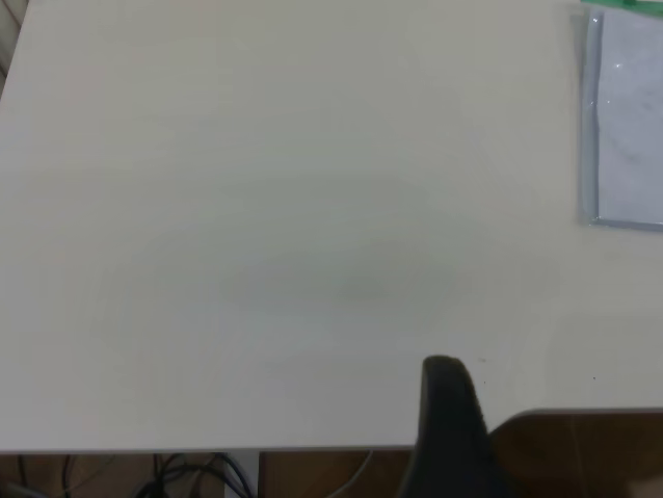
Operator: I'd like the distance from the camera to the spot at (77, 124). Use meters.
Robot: 0.563 m
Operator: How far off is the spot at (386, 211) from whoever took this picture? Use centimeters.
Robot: 51.6 cm
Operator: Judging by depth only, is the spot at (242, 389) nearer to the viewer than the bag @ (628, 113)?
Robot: Yes
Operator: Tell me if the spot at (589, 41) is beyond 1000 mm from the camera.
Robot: No
